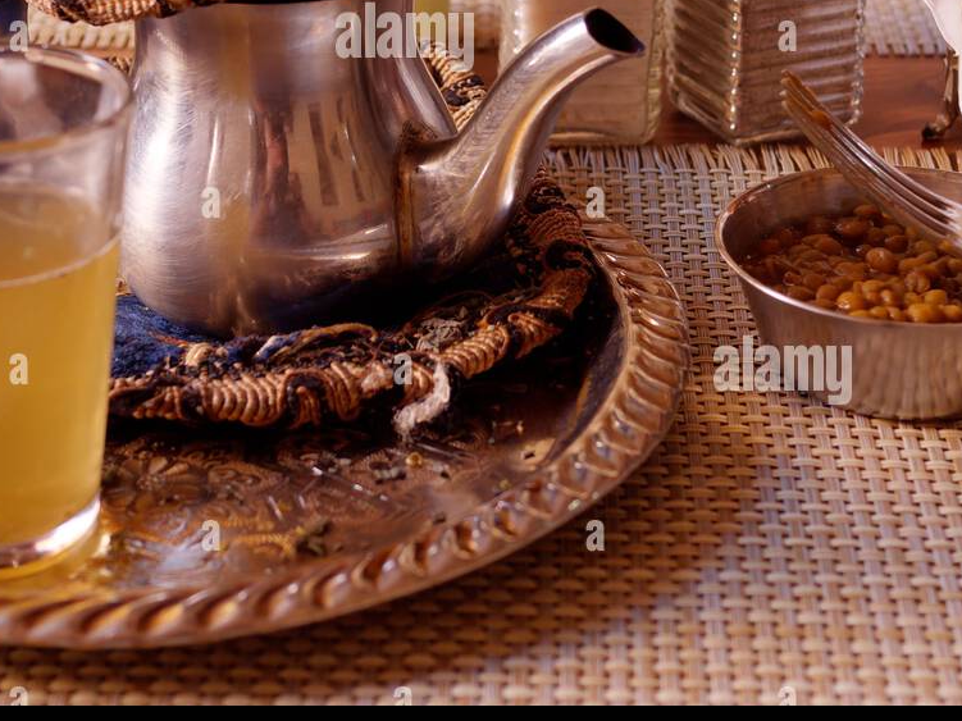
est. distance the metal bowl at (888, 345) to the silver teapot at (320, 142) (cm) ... 14.2
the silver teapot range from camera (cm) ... 68.0
